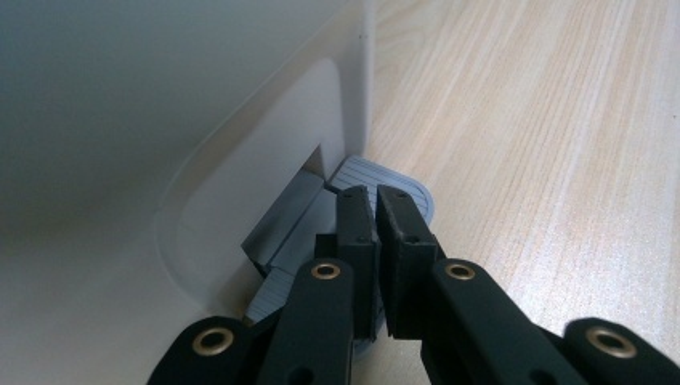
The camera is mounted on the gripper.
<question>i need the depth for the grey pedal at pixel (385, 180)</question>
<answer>0.106 m</answer>
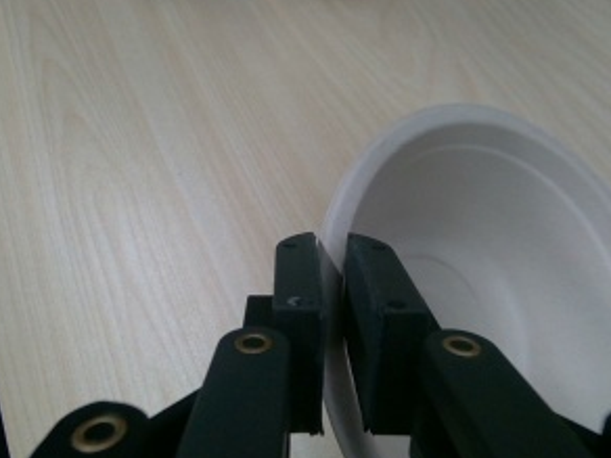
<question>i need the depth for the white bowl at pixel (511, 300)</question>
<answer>0.171 m</answer>
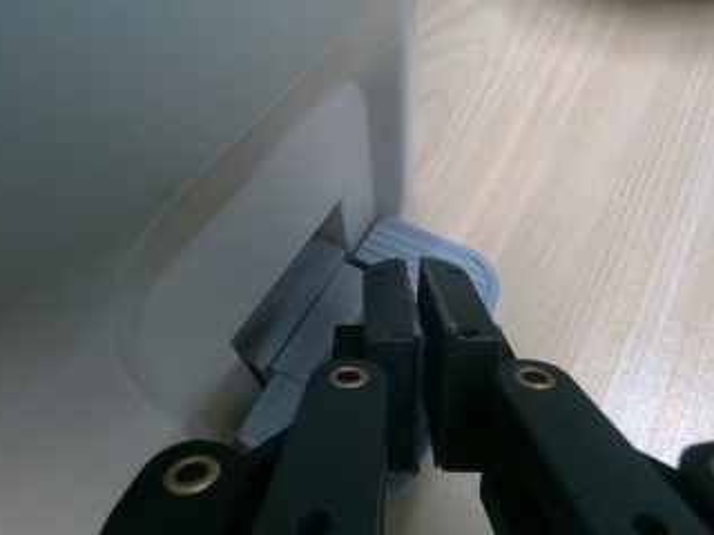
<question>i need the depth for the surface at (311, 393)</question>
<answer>0.064 m</answer>
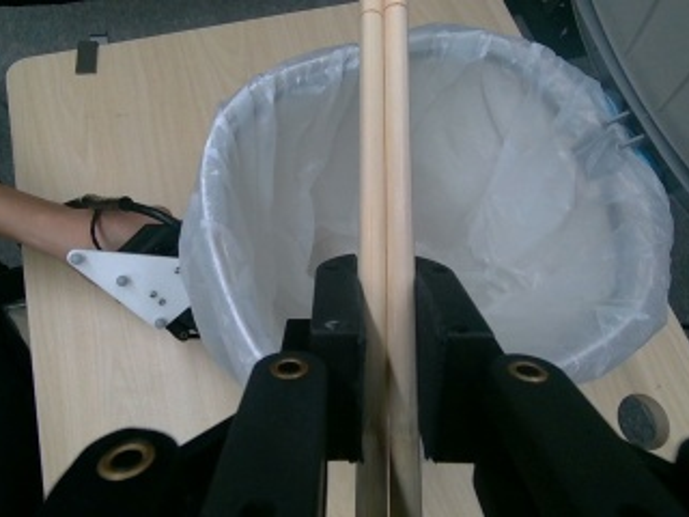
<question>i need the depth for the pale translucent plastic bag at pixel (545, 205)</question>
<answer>0.269 m</answer>
